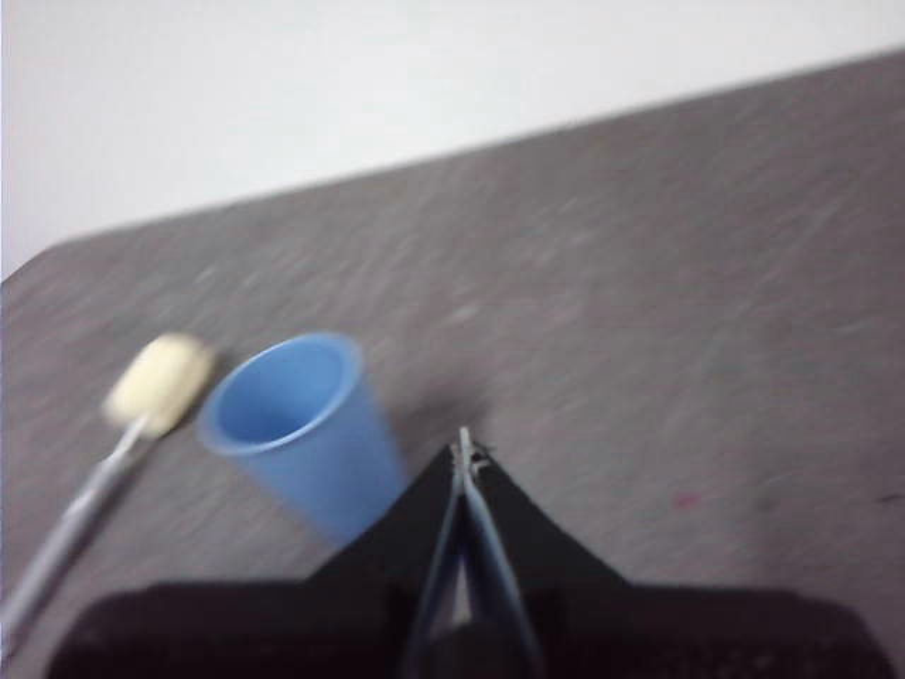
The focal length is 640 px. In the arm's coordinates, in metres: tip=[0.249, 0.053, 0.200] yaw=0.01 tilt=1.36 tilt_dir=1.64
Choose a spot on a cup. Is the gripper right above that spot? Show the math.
Cup: at (293, 416)
Going straight down, the gripper lands: below the picture
Error right in the picture ≈ -0.133 m
Error up in the picture ≈ 0.185 m
Picture right, in the arm's axes = (cos(yaw), sin(yaw)) = (cos(0.01), sin(0.01)) = (1.000, 0.010)
Picture up, in the arm's axes = (-sin(yaw), cos(yaw)) = (-0.010, 1.000)
Move = error right × picture right + error up × picture up = -0.133 × (1.000, 0.010) + 0.185 × (-0.010, 1.000) = (-0.135, 0.184) m
New position = tip + move = (0.249, 0.053) + (-0.135, 0.184) = (0.114, 0.237) m
Length of the move = √((-0.135)² + 0.184²) = 0.228 m
Lined up (within 0.02 m)? 0.228 ≥ 0.02, so no
